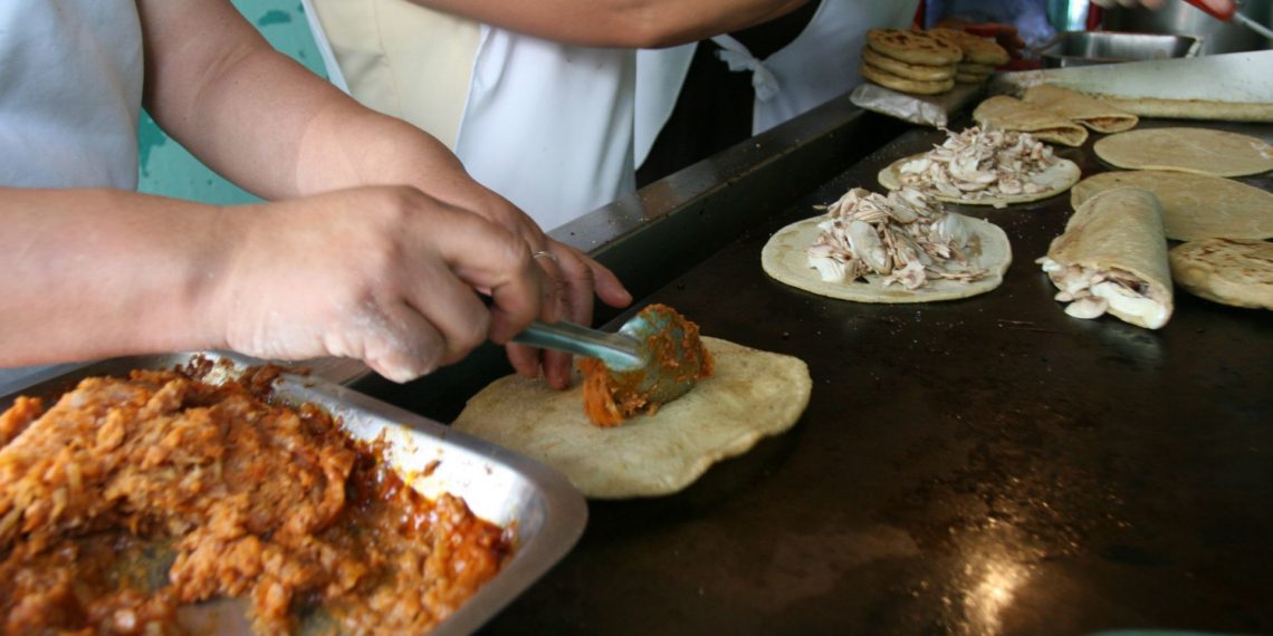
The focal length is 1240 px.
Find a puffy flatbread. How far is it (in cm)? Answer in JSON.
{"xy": [645, 439], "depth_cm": 64.9}
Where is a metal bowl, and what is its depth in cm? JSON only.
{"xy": [1114, 47], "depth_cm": 137.0}
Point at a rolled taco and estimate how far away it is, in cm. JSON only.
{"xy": [1114, 260], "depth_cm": 77.2}
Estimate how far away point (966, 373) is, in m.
0.720
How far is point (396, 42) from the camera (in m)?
0.934
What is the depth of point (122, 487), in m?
0.531
